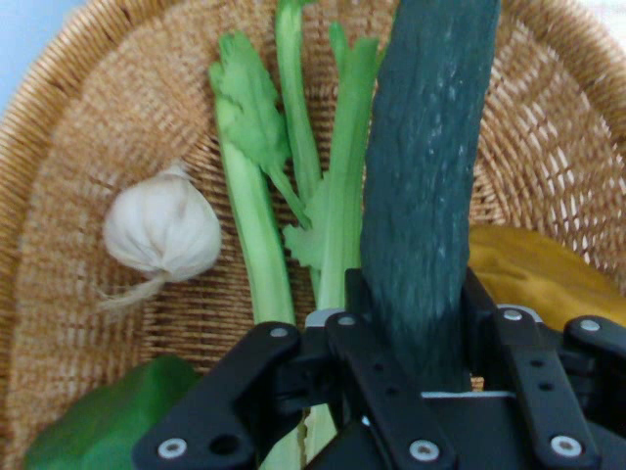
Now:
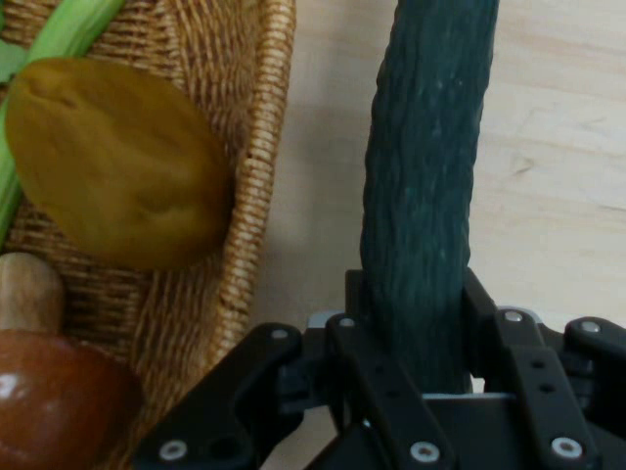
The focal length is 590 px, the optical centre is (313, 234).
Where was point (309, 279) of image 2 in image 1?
out of view
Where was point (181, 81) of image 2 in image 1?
[502, 221]
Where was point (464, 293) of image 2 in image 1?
on the gripper
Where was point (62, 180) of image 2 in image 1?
hidden
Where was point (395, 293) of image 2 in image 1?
moved
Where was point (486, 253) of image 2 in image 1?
out of view
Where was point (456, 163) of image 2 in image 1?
moved
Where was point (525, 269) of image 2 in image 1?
out of view
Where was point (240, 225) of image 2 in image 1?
out of view
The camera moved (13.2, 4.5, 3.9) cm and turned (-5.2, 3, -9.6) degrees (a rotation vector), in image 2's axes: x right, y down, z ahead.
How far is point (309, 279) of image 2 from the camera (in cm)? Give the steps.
In image 1: out of view, so can't triangulate
Depth by eye ≈ 24.7 cm
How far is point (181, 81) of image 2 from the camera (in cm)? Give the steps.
In image 1: (502, 221)
Lens distortion: small
With the camera's turn undone = (502, 221) rotated by (5.2, -3, 9.6) degrees = (473, 197)
Parallax in x = 473 - 181 = 292 px
Pixels from centre = 473 - 313 = 160 px
Depth = (focal length * move right - pixels from centre * move ahead) / parallax = (590 * 13.2 - 160 * 3.9) / 292 = (7788 - 624) / 292 = 7164 / 292 = 24.5 cm
